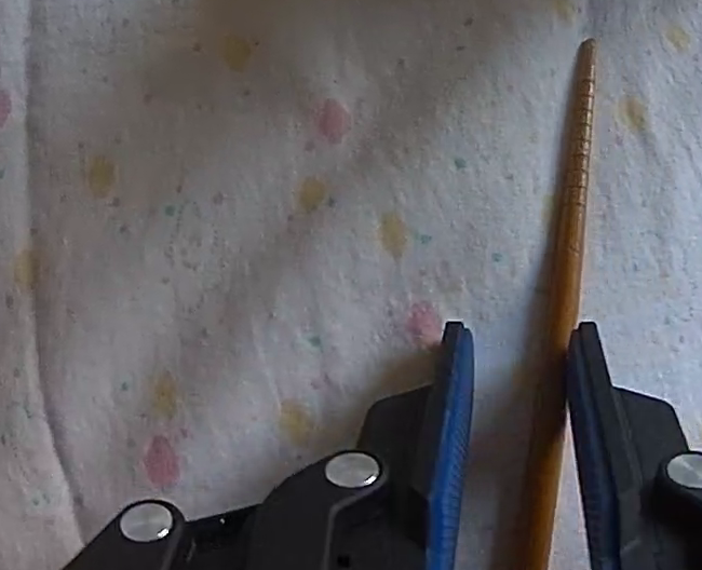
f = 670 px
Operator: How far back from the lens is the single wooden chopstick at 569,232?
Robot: 5.3 inches
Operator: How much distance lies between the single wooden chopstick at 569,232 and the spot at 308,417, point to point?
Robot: 2.6 inches
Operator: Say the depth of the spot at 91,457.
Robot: 5.1 inches
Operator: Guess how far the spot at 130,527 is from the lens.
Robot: 3.0 inches
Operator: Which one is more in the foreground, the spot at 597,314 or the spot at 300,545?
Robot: the spot at 300,545
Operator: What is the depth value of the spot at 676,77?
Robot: 5.6 inches
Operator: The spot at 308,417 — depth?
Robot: 5.1 inches
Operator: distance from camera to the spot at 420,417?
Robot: 3.9 inches
